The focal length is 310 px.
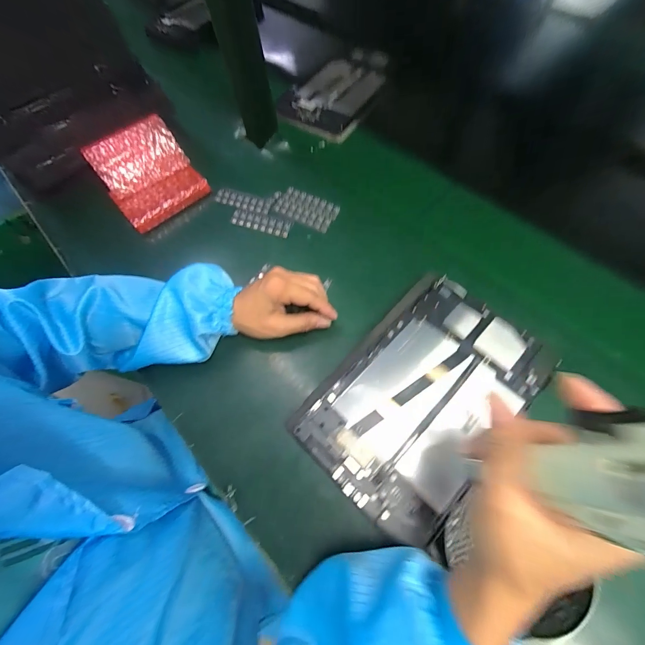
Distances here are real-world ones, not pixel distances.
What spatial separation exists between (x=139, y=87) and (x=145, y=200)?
0.169 metres

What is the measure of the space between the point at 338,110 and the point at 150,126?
0.995 feet

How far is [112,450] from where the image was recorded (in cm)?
30.0

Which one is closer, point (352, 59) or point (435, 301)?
point (435, 301)

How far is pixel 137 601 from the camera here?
21.0 centimetres

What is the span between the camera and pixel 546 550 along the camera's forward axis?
0.494ft

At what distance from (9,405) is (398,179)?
0.524 m

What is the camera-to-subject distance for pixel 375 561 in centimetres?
22.2

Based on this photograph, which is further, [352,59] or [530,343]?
[352,59]

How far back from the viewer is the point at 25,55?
0.415 m

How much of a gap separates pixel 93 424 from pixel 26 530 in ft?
0.377

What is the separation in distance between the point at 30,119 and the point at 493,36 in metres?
1.205

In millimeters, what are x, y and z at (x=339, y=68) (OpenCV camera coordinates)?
(32, -485, 594)

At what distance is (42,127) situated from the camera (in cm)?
45.6

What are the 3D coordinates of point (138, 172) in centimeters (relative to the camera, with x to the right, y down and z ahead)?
(-27.6, -22.5, 46.7)

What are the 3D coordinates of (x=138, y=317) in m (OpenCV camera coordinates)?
(-0.199, -0.005, 0.336)

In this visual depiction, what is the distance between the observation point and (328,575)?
0.247m

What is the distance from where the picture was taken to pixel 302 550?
28.1cm

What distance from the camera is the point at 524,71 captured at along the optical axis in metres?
0.852

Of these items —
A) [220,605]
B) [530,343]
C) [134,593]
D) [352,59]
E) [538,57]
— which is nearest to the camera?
[134,593]

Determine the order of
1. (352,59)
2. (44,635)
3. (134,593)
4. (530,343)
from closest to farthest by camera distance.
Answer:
(44,635)
(134,593)
(530,343)
(352,59)

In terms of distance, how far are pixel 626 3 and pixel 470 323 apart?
87.9cm

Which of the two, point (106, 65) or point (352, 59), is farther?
point (352, 59)
